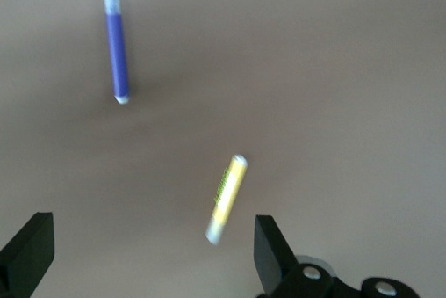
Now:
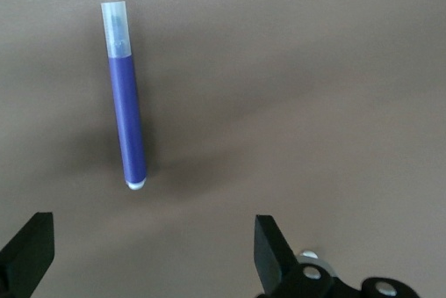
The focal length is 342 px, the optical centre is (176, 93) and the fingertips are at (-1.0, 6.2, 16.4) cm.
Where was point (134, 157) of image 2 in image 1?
[121, 78]
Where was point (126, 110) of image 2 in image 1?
[117, 47]
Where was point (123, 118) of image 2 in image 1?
[114, 51]
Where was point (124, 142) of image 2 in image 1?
[114, 68]
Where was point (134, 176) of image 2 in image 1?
[121, 89]
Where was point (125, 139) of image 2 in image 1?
[115, 65]
